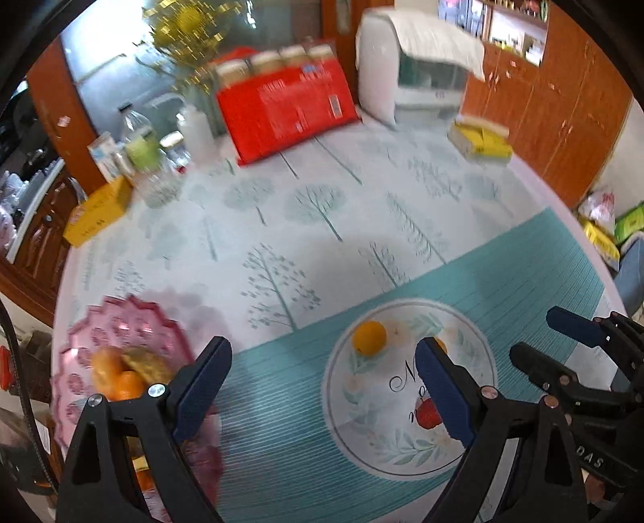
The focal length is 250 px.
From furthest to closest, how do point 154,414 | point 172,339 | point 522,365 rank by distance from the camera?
1. point 172,339
2. point 522,365
3. point 154,414

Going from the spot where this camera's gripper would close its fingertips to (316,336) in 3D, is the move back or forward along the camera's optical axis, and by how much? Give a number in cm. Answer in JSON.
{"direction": "forward", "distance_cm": 12.6}

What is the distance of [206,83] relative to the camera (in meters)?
0.394

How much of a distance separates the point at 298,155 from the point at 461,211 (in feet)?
0.997

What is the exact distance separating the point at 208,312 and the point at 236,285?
0.048m

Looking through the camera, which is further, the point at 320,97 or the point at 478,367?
the point at 320,97

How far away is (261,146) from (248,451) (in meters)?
0.452

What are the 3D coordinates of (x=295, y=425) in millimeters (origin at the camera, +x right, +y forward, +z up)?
(-24, 208, -149)

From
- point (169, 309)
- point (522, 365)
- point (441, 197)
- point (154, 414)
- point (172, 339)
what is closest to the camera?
point (154, 414)

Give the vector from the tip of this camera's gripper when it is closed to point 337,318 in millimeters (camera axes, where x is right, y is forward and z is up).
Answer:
(19, 135, -15)

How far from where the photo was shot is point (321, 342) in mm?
253

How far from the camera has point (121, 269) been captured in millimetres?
312

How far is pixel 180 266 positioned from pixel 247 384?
0.192m

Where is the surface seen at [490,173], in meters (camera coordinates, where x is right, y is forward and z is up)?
(0.360, 0.402, 0.210)

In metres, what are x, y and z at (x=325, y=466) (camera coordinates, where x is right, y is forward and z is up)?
(0.005, 0.185, -0.187)

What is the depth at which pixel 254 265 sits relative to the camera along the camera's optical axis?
11.97 inches

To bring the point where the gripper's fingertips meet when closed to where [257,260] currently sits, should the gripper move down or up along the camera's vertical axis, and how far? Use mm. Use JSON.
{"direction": "up", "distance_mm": 51}

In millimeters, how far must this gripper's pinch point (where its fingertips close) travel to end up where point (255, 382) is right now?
144

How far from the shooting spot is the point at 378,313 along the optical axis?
266 mm

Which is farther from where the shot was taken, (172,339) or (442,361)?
(172,339)

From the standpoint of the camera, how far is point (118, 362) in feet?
0.595

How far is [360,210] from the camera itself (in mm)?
346

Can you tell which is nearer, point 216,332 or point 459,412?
point 459,412

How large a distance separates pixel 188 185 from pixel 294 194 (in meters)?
0.222

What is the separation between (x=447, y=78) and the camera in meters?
0.383

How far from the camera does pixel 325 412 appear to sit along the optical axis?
21.4cm

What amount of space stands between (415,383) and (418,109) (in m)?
0.535
